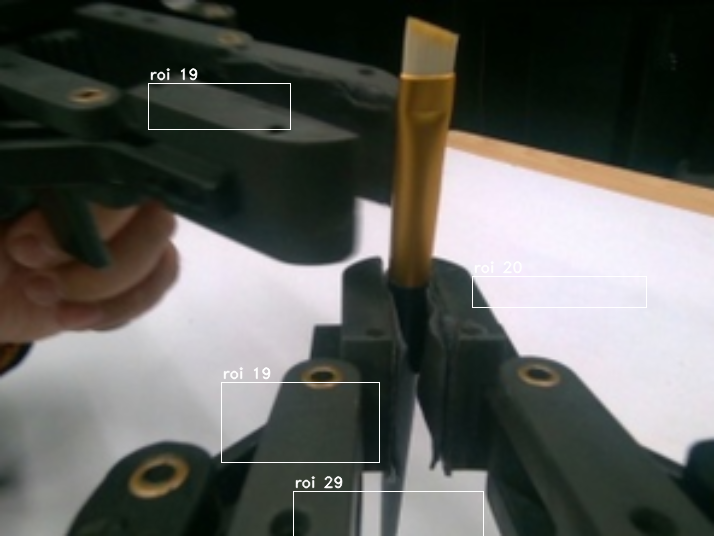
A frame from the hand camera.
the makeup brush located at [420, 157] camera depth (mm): 78
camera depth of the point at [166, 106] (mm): 75
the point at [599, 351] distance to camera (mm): 274
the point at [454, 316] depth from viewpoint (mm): 80
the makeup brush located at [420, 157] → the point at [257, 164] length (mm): 26
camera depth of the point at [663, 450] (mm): 217
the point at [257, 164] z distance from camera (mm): 71
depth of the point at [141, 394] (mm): 291
